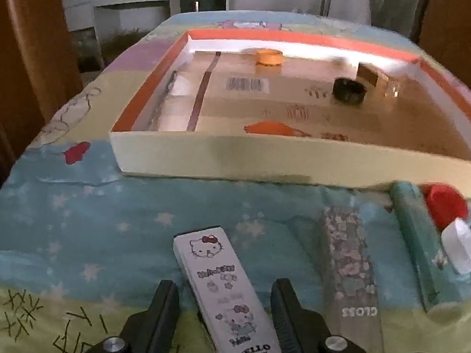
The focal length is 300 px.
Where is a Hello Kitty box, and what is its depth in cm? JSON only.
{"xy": [230, 309], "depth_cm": 11.3}
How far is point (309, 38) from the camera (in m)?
0.29
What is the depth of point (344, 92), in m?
0.22
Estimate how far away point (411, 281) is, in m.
0.12
